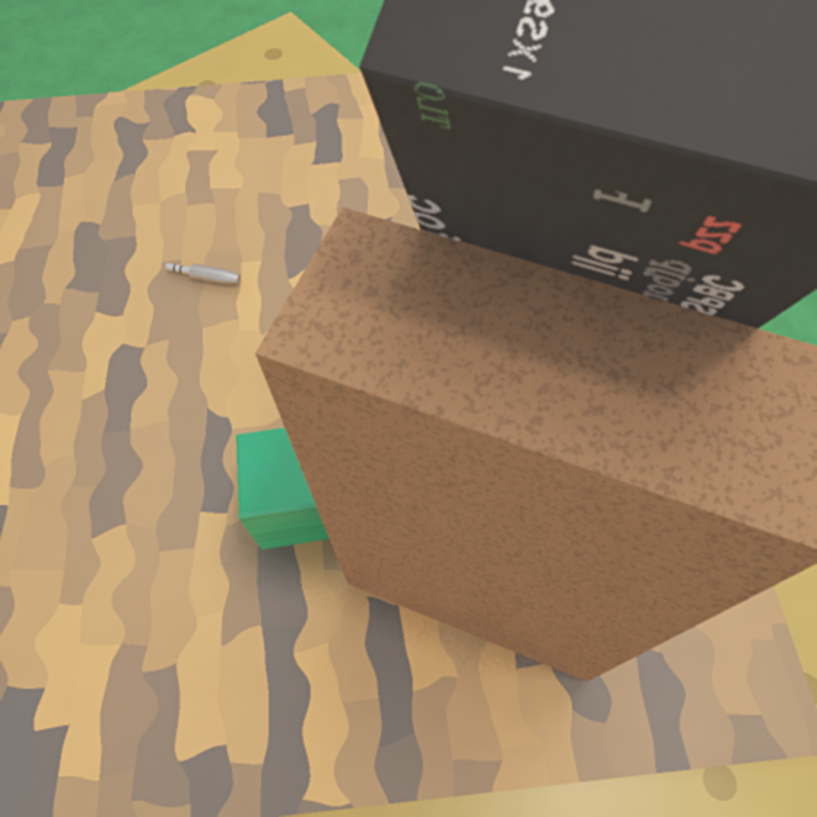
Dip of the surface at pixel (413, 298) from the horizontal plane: 0°
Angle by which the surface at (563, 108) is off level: 23°
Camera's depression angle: 62°
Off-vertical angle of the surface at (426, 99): 22°
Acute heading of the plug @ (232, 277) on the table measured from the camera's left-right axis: 13°
